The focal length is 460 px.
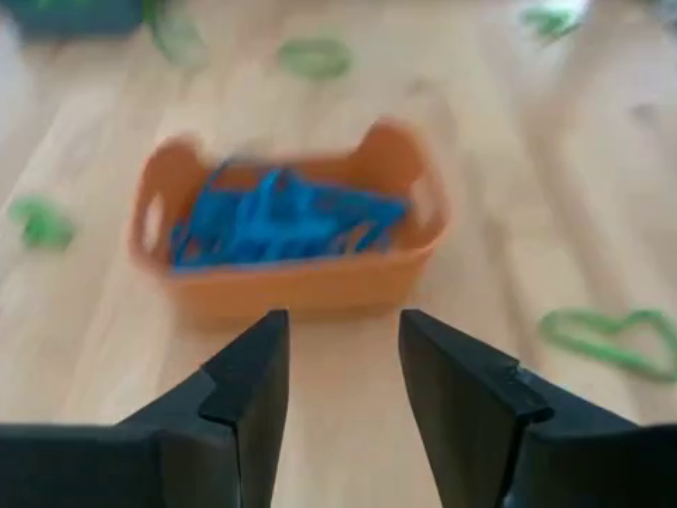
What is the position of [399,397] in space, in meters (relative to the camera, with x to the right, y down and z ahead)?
(0.030, 0.071, 0.228)

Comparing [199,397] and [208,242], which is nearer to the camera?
[199,397]

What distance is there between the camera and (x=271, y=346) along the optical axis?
0.083 m

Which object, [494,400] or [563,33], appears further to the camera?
[563,33]

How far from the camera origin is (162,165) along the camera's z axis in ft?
0.828

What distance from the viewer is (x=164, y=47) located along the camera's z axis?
0.440 meters

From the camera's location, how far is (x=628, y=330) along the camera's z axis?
25.4cm

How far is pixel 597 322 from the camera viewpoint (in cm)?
25.7

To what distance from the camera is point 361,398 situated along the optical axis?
0.227m

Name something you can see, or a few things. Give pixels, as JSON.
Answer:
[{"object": "blue bands", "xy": [271, 219]}]

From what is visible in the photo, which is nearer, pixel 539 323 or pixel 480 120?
pixel 539 323

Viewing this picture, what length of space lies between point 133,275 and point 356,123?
8.06 inches

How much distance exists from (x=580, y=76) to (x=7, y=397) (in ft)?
1.568

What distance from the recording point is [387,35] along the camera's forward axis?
1.486 ft

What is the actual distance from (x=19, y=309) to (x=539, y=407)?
0.286 meters

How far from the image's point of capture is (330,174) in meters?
0.289

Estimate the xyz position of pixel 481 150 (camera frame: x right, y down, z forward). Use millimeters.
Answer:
(105, -76, 346)

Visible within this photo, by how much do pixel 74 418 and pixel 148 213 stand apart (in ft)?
0.361
